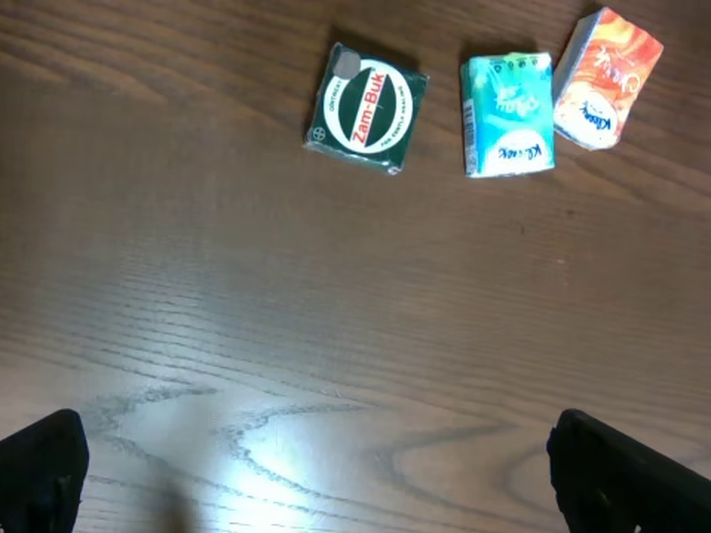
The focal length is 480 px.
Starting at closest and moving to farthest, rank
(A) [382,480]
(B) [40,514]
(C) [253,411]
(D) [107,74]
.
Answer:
(B) [40,514], (D) [107,74], (C) [253,411], (A) [382,480]

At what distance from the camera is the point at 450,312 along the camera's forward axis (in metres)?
0.352

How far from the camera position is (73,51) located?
10.98 inches

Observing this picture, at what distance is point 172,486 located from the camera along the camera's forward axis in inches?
12.89

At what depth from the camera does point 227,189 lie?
0.309 meters

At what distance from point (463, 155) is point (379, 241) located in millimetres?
83

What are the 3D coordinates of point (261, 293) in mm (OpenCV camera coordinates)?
(-64, 18, 322)

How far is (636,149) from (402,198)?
0.177m

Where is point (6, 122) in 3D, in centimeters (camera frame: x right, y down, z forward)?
(-21.4, -8.9, 27.6)

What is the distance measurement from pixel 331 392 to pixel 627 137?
28.0cm

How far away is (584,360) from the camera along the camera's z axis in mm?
380

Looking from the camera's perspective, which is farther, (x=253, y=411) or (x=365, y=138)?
(x=253, y=411)

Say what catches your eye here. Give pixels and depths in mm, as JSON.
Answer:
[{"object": "wooden table", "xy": [208, 447], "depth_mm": 329}]

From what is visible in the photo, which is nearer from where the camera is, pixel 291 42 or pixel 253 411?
pixel 291 42

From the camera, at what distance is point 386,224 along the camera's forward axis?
334 mm

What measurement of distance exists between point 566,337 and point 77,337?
347mm

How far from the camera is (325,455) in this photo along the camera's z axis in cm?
34.7

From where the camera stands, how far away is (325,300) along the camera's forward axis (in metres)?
0.332
